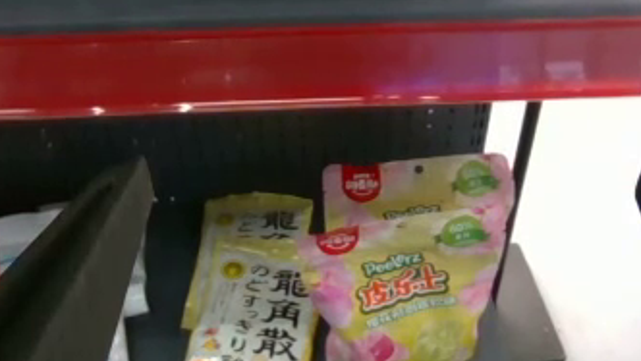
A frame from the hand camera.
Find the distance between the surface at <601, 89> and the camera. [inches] 13.0 inches
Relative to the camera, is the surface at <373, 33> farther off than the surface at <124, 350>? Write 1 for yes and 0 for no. 0
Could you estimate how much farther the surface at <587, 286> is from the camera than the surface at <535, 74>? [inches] 42.9 inches
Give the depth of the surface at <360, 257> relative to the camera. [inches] 21.2 inches
